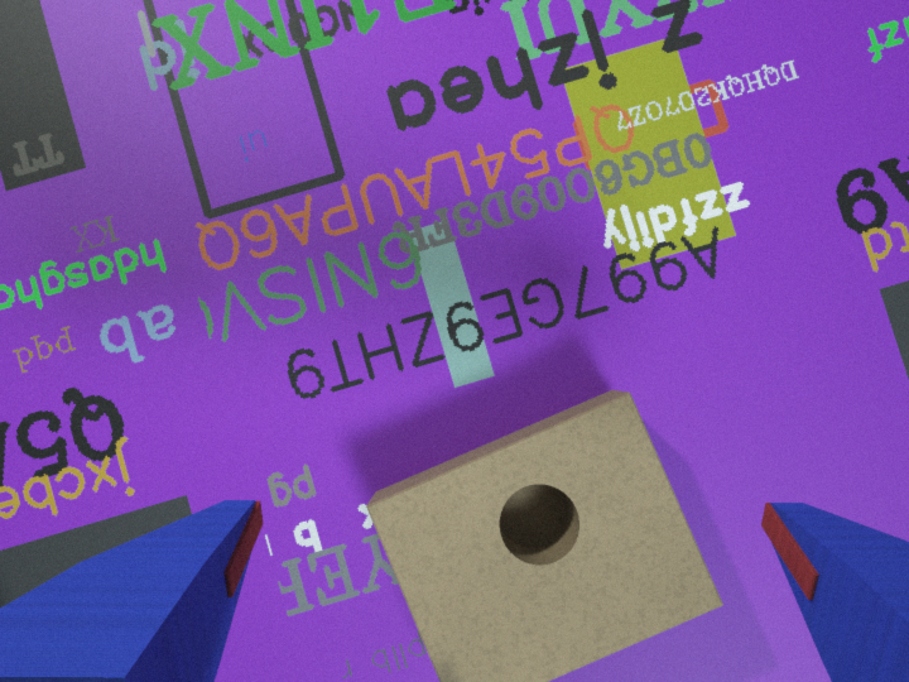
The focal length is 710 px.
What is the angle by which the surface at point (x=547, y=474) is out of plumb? around 90 degrees
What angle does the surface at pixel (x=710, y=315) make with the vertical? around 90 degrees
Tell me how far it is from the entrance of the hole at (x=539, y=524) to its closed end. around 1.7 cm
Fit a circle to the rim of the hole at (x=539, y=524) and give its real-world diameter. around 2.0 cm
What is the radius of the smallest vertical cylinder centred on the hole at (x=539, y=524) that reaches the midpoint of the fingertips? around 1.4 cm
